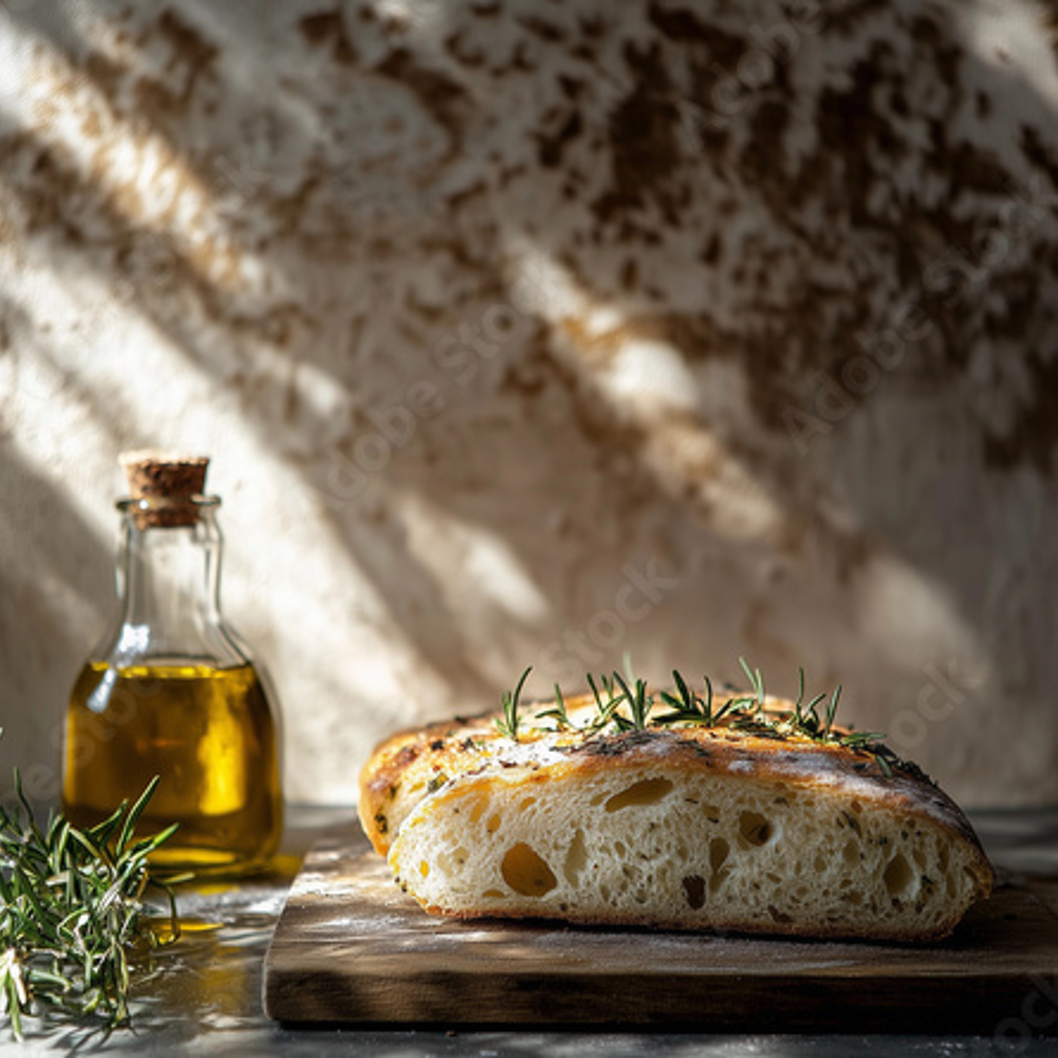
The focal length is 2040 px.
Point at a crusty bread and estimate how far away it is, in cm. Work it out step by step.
Position in the image: (669, 828)
Opposite edges: (360, 804), (987, 861)
Apparent span = sqrt((987 - 360)^2 + (861 - 804)^2) = 630 px
True span: about 21.4 cm
Distance = focal length * true span / apparent span = 2040 * 21.4 / 630 = 69.3 cm
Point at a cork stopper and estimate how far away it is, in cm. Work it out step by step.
Position in the image: (165, 486)
Opposite edges: (122, 455), (198, 512)
Apparent span = sqrt((198 - 122)^2 + (512 - 455)^2) = 95 px
True span: about 3.8 cm
Distance = focal length * true span / apparent span = 2040 * 3.8 / 95 = 81.6 cm
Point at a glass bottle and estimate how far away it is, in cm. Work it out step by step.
Position in the image: (174, 693)
Opposite edges: (150, 455), (198, 873)
Apparent span = sqrt((198 - 150)^2 + (873 - 455)^2) = 421 px
True span: about 16.5 cm
Distance = focal length * true span / apparent span = 2040 * 16.5 / 421 = 80.0 cm
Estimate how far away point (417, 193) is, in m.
0.925
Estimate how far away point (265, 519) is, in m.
0.931
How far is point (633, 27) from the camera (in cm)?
92.1
